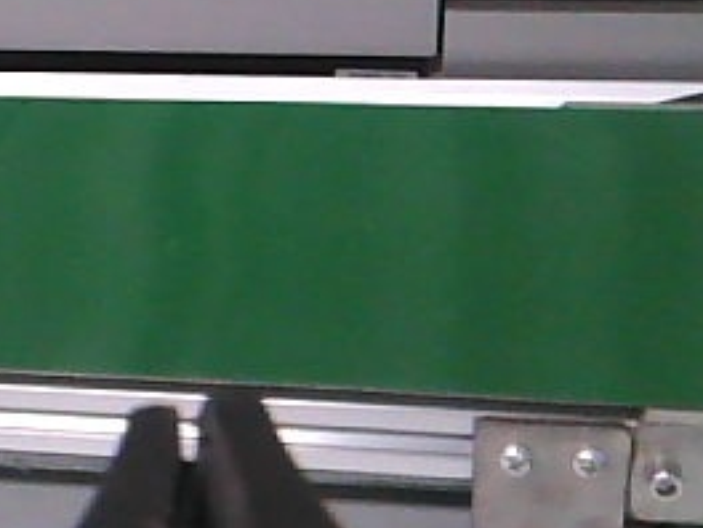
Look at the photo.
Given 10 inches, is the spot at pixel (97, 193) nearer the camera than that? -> No.
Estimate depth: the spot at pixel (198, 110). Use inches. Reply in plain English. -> Roughly 16.6 inches from the viewpoint.
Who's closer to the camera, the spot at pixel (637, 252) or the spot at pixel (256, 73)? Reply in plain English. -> It looks like the spot at pixel (637, 252) is nearer.
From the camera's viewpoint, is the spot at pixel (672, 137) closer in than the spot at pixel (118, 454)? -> No.
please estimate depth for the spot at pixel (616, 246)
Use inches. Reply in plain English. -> About 14.2 inches.
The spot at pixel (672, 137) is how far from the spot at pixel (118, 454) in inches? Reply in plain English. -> Estimated: 13.2 inches.
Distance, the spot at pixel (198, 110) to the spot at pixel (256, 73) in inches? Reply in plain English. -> Straight line: 8.3 inches.
